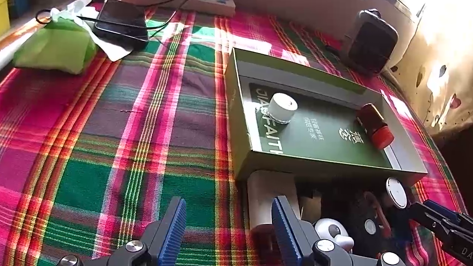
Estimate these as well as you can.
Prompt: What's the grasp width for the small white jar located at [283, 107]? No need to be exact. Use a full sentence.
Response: To fit around the small white jar located at [283, 107], the fingers should spread 0.03m.

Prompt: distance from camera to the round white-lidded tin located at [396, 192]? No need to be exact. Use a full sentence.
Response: In this image, the depth of the round white-lidded tin located at [396, 192] is roughly 0.17m.

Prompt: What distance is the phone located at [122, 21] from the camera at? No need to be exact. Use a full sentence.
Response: From the lens, the phone located at [122, 21] is about 0.26m away.

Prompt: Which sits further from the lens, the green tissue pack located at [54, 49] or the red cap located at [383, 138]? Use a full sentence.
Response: Of the red cap located at [383, 138] and the green tissue pack located at [54, 49], the one farther from the camera is the red cap.

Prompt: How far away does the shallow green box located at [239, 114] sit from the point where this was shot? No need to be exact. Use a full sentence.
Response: The z-distance from the camera to the shallow green box located at [239, 114] is 0.18m.

